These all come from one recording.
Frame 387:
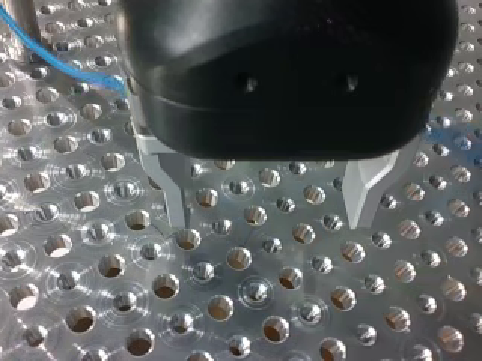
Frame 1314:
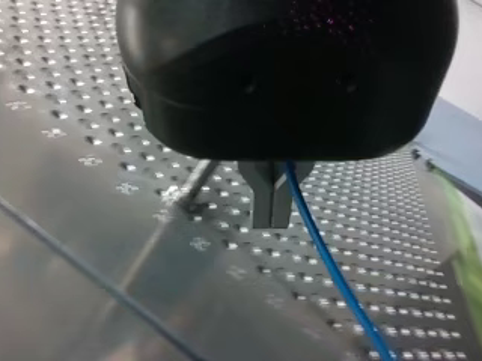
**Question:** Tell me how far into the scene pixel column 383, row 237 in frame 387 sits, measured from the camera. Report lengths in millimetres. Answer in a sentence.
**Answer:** The distance from the camera to pixel column 383, row 237 in frame 387 is 184 mm.

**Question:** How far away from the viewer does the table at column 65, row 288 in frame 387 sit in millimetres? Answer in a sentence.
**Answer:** The depth of the table at column 65, row 288 in frame 387 is 151 mm.

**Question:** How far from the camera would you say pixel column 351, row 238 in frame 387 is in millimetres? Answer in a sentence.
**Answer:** The distance from the camera to pixel column 351, row 238 in frame 387 comes out to 180 mm.

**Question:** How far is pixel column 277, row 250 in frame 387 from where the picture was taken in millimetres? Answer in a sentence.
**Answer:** The camera is separated from pixel column 277, row 250 in frame 387 by 172 mm.

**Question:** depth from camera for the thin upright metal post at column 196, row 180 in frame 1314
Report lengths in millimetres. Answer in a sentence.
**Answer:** Measured from the camera, the thin upright metal post at column 196, row 180 in frame 1314 is 215 mm away.

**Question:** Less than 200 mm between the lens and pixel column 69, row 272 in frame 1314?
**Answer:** yes

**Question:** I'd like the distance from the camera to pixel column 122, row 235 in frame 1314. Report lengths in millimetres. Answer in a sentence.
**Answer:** The photo places pixel column 122, row 235 in frame 1314 at a depth of 173 mm.

